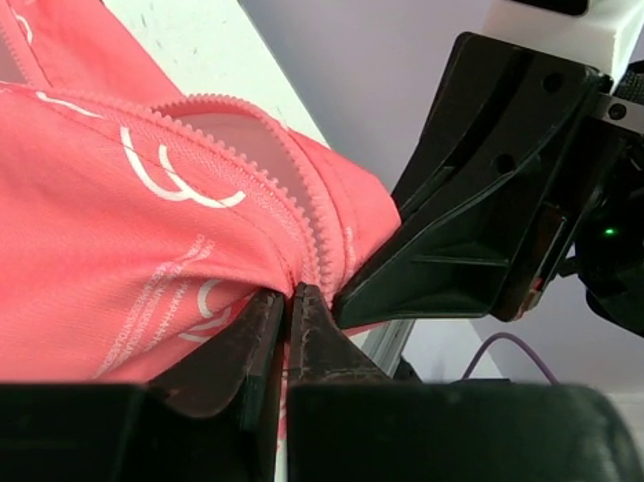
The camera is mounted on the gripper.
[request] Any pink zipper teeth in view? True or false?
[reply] True.
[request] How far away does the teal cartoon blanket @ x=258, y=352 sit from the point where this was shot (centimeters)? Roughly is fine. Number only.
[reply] Not found.
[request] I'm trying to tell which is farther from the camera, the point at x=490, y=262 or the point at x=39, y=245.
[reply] point at x=490, y=262
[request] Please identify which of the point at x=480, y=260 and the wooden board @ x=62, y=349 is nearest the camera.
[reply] Not in view.
